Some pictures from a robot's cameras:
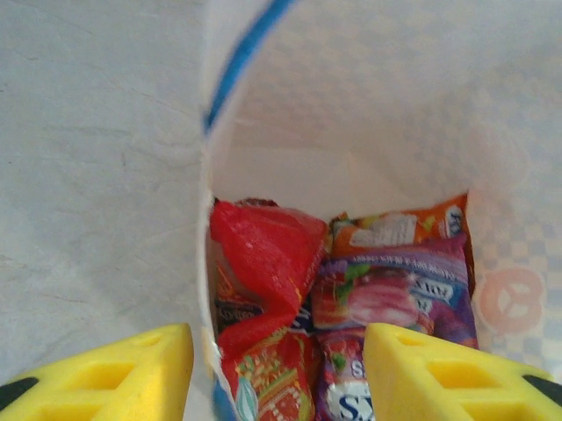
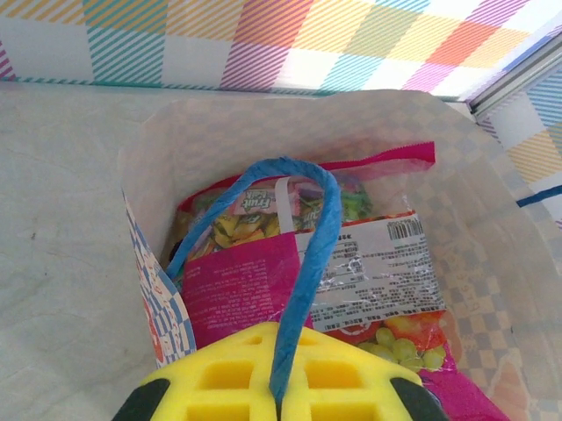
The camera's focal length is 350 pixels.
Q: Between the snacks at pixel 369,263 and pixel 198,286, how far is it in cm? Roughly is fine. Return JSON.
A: {"value_cm": 12}
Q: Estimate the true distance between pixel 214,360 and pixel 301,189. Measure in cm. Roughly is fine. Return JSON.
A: {"value_cm": 19}
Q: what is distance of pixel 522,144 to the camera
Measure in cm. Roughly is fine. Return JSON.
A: {"value_cm": 72}
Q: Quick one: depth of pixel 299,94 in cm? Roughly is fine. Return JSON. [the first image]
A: {"value_cm": 25}
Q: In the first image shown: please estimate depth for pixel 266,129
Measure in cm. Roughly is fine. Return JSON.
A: {"value_cm": 33}
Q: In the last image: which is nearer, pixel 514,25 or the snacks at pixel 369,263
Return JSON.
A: {"value": "snacks at pixel 369,263"}
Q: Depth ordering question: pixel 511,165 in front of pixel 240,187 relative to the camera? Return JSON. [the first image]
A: {"value": true}
